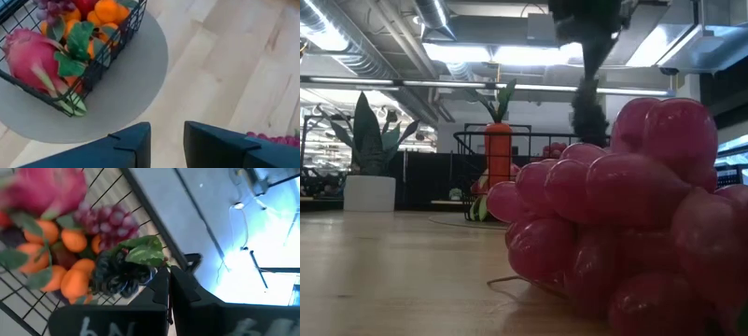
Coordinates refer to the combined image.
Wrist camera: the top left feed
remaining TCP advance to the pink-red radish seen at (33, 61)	31.9 centimeters
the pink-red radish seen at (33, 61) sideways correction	18.8 centimeters to the left
